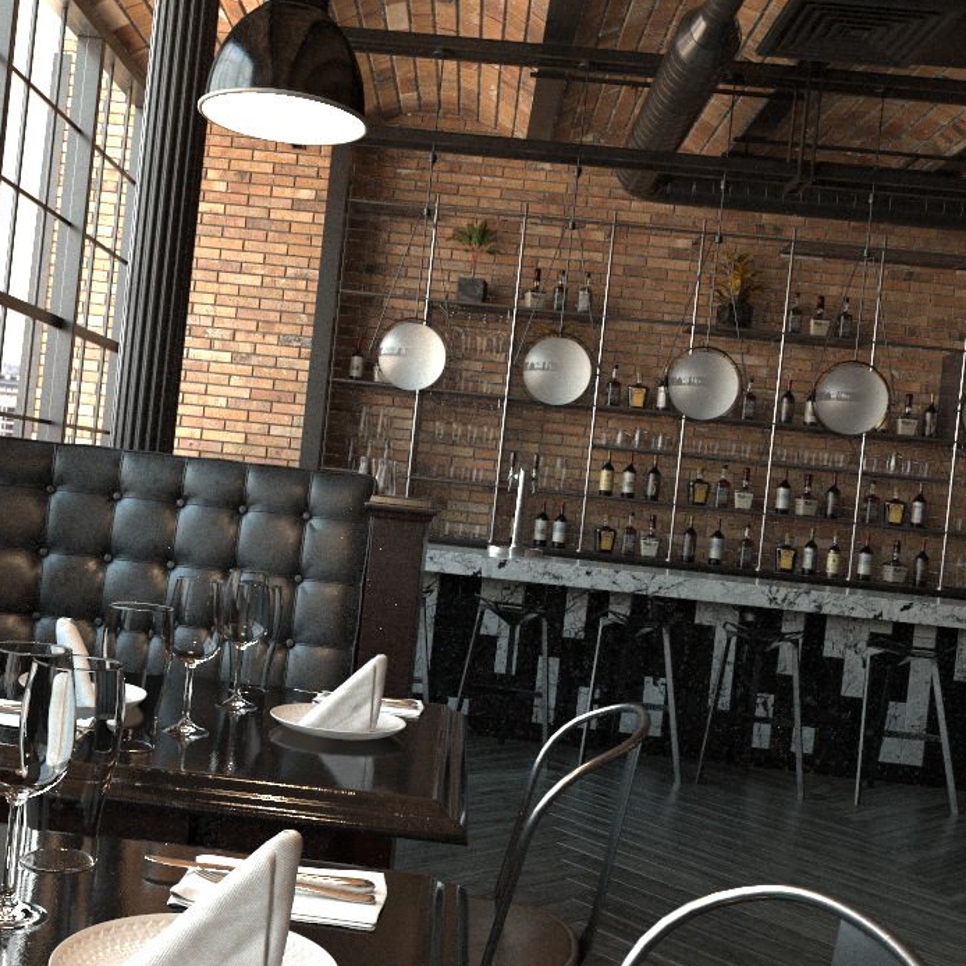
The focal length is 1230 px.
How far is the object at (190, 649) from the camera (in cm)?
196.1
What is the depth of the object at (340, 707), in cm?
211.0
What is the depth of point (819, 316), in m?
7.854
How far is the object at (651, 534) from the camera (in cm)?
794.9
